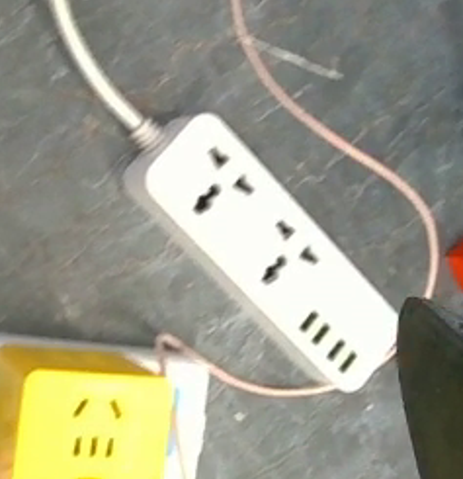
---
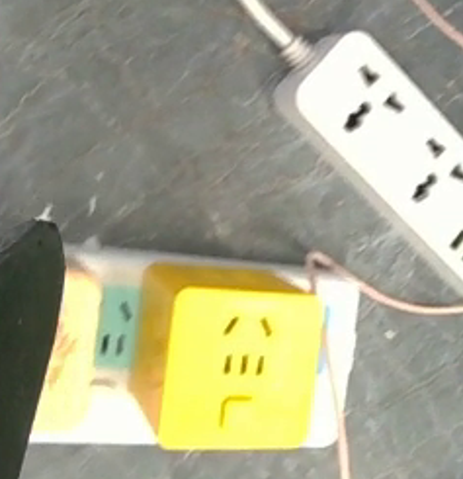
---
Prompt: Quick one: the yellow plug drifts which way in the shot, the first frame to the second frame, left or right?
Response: right

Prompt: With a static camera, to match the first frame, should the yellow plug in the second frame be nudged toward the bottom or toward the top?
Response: toward the bottom

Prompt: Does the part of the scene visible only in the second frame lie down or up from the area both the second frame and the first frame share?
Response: down

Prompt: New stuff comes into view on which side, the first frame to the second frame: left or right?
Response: left

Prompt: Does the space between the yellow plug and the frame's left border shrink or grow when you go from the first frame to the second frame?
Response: grow

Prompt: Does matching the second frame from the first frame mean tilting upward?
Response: no

